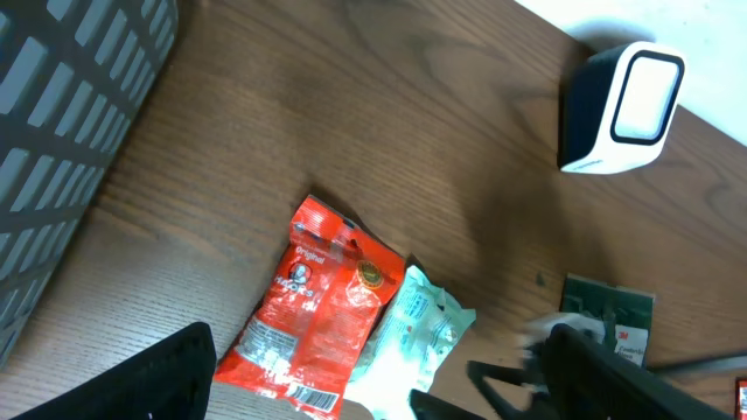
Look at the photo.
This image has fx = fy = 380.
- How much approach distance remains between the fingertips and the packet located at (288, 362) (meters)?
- Approximately 0.143 m.
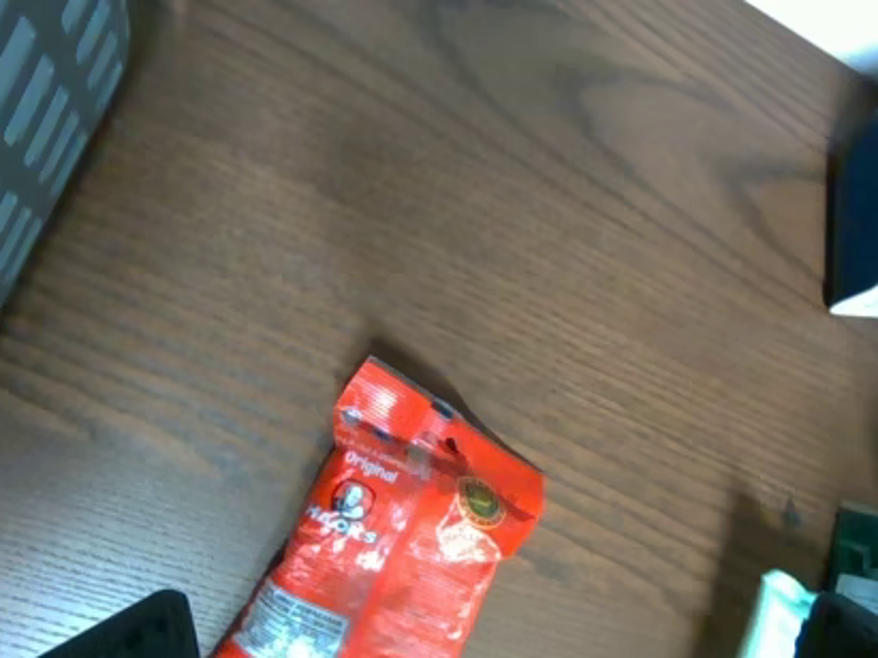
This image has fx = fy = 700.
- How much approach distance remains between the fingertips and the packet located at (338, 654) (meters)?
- Approximately 0.145 m.
